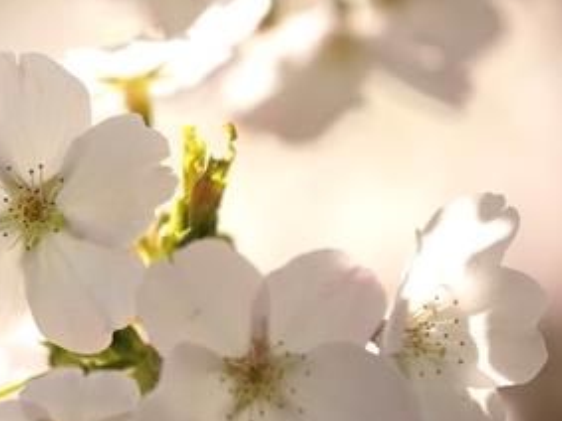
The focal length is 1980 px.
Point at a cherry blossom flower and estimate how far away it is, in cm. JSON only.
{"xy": [30, 205], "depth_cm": 24.6}
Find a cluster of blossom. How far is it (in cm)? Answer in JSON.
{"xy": [128, 388], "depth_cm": 24.0}
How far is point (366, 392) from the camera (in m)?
0.241
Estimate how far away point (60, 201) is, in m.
0.245
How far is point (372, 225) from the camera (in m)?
0.280
